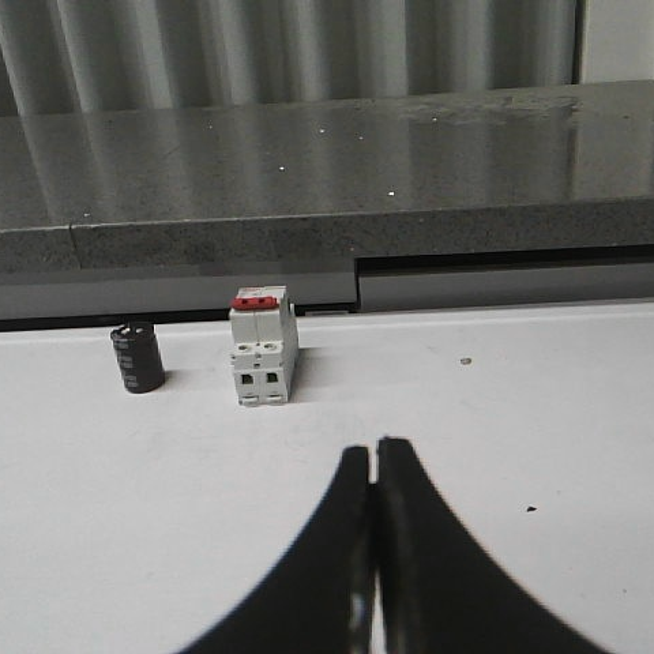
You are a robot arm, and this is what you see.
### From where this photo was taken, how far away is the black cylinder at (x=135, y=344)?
Somewhere near 18.9 inches.

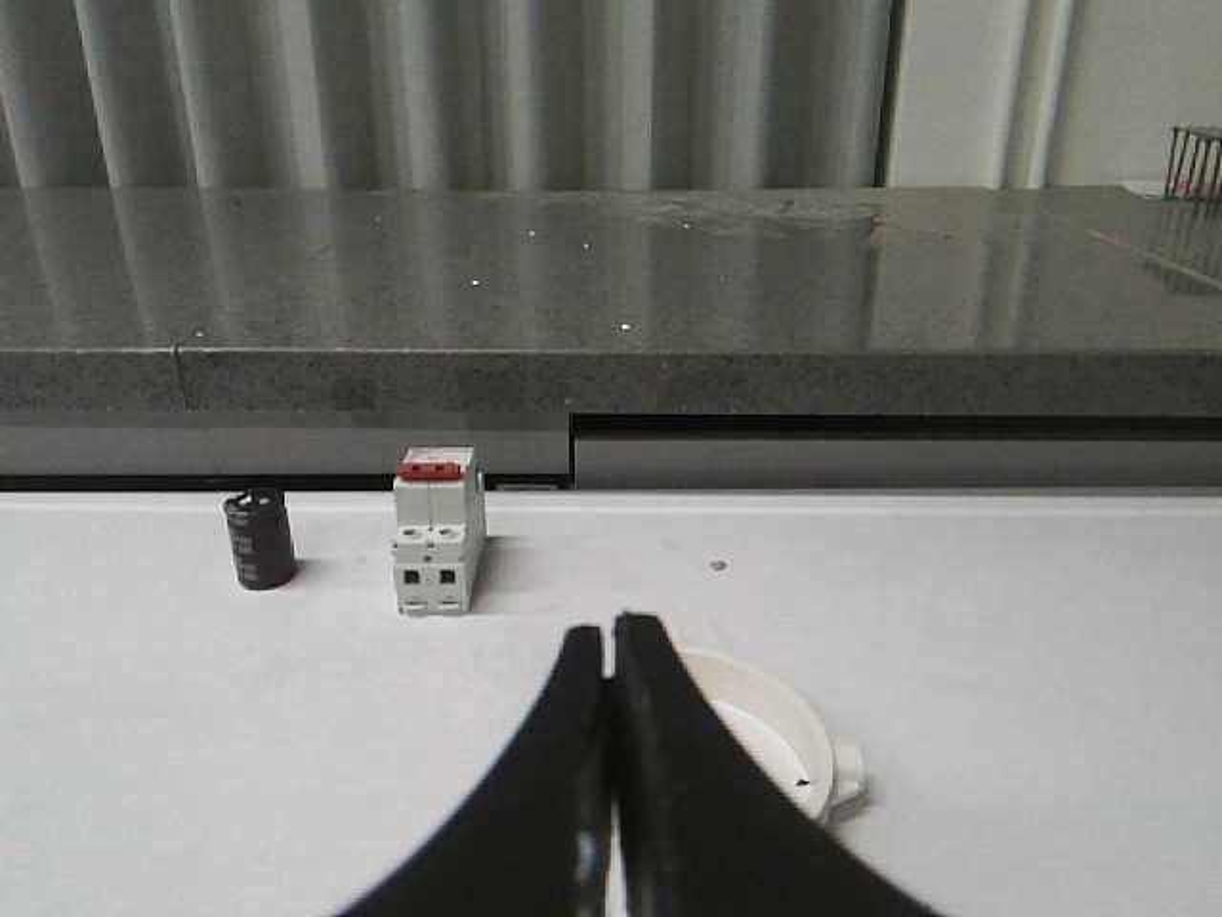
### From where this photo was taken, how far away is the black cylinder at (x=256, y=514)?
Somewhere near 18.8 inches.

